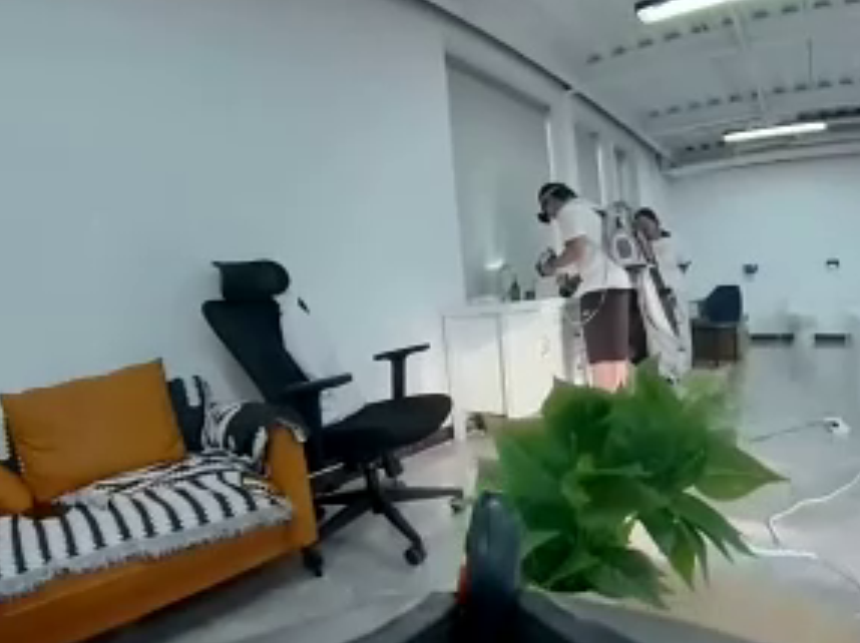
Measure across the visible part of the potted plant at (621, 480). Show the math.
Physical span ≈ 16.6 cm
Endpoints: (561, 381), (685, 584)
Span in pixels = √((685 − 561)² + (584 − 381)²) = 238 px
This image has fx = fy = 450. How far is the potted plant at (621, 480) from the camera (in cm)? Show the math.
Depth = focal length × physical span ÷ span in pixels = 450 × 16.6 ÷ 238 = 31.4 cm
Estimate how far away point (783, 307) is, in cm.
461.8
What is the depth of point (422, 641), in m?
0.086
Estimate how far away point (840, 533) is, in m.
1.235
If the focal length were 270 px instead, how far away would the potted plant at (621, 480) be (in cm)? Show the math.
Depth = focal length × physical span ÷ span in pixels = 270 × 16.6 ÷ 238 = 18.8 cm
